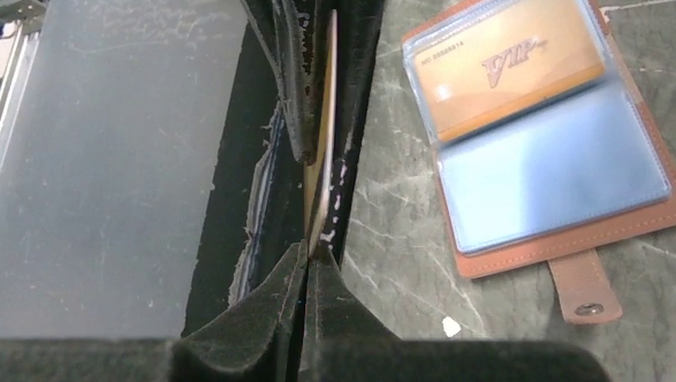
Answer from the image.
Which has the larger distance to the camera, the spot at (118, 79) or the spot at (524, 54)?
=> The spot at (118, 79).
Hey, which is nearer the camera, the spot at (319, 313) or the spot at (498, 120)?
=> The spot at (319, 313).
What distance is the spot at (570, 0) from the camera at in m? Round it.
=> 0.25 m.
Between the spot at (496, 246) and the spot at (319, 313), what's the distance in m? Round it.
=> 0.17 m.
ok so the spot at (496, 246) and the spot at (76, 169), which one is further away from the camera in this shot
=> The spot at (76, 169).
